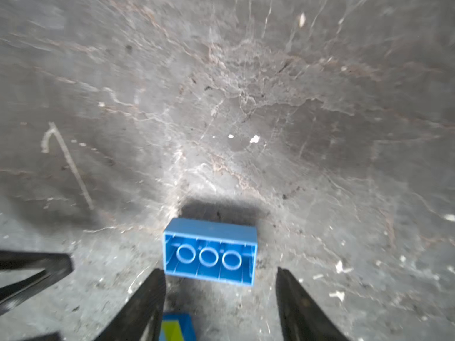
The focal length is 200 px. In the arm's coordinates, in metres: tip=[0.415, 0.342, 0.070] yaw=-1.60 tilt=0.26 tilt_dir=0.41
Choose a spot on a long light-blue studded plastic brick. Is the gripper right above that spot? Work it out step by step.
Long light-blue studded plastic brick: at (208, 250)
Where the gripper would land: (231, 232)
Gap right in the picture ≈ -0.016 m
Gap up in the picture ≈ -0.015 m
Picture right, in the arm's axes = (cos(yaw), sin(yaw)) = (cos(-1.60), sin(-1.60)) = (-0.029, -1.000)
Picture up, in the arm's axes = (-sin(yaw), cos(yaw)) = (1.000, -0.029)
Move = gap right · picture right + gap up · picture up = -0.016 · (-0.029, -1.000) + (-0.015) · (1.000, -0.029) = (-0.015, 0.016) m
New position = tip + move = (0.415, 0.342) + (-0.015, 0.016) = (0.400, 0.358) m
Length of the move = √((-0.015)² + 0.016²) = 0.022 m
Lined up (within 0.02 m)? 0.022 ≥ 0.02, so no
